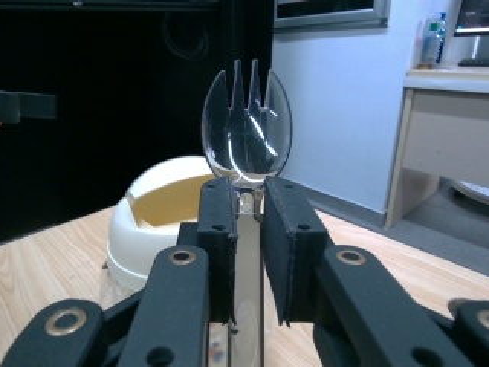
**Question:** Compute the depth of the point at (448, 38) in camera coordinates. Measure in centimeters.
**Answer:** 158 centimetres

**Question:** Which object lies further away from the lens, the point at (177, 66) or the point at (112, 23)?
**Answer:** The point at (177, 66)

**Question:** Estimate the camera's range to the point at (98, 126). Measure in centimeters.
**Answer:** 138 centimetres

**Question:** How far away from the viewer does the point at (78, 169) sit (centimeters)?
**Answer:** 137 centimetres

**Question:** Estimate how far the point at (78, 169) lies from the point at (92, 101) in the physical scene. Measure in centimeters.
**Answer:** 29 centimetres

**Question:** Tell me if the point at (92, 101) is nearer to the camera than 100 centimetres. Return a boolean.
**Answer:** False

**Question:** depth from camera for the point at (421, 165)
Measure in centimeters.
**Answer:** 150 centimetres

